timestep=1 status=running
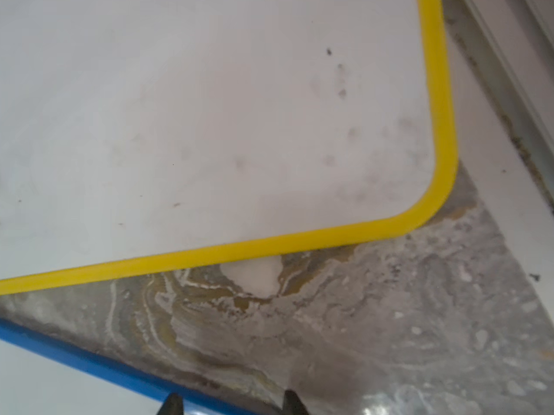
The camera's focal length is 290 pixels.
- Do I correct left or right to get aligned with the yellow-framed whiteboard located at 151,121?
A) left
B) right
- A)
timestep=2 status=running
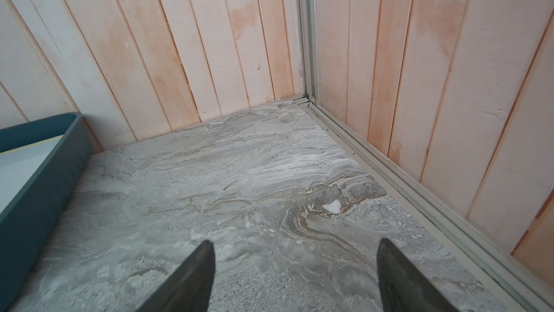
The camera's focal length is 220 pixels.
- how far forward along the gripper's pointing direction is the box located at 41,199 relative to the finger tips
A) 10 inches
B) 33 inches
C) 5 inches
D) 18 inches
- C)
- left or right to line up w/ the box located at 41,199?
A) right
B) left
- B)
